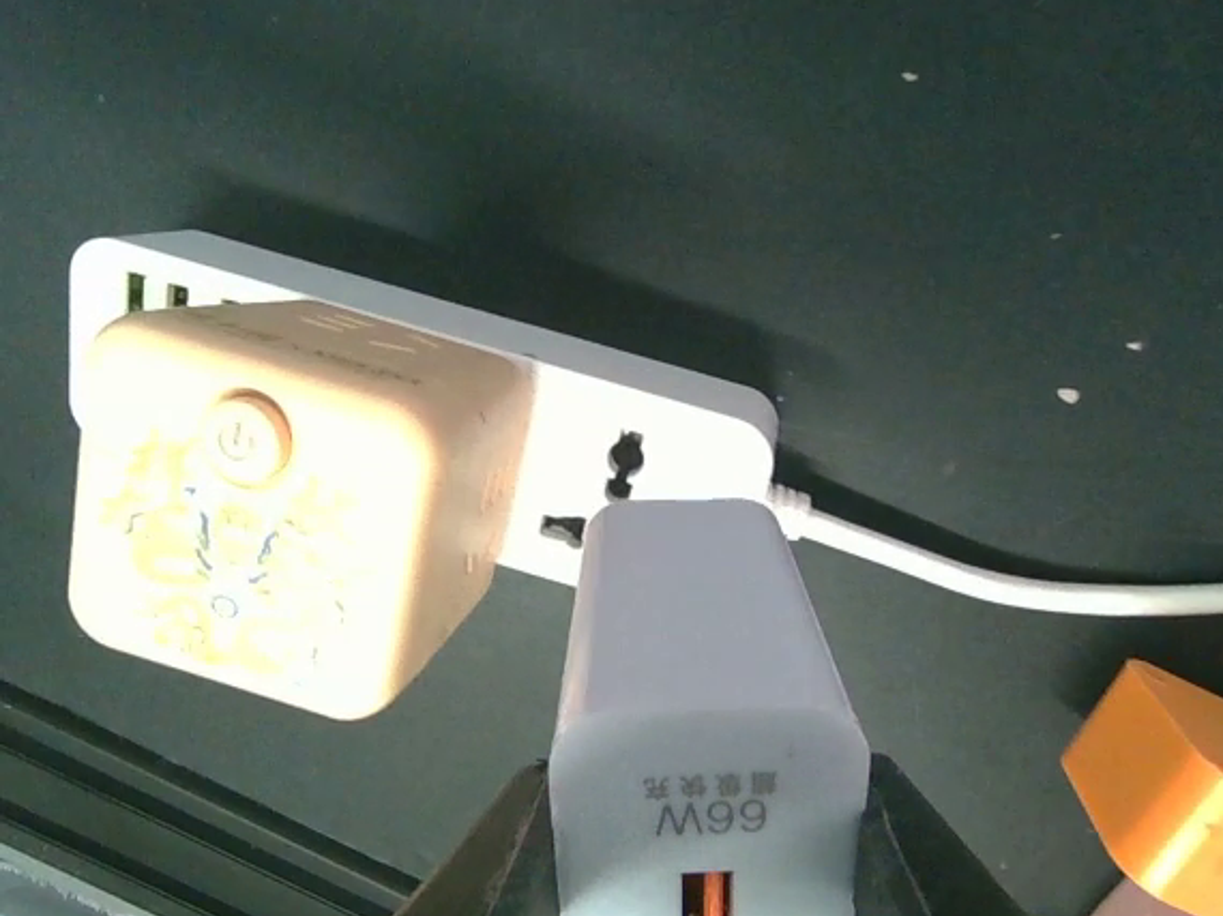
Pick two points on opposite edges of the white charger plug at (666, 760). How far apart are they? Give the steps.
True size ≈ 2.8 cm
Opposite edges: (550, 760), (870, 760)
Size in pixels = 870 − 550 = 320 px
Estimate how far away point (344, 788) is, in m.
0.258
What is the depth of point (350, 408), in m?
0.120
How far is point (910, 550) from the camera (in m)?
0.202
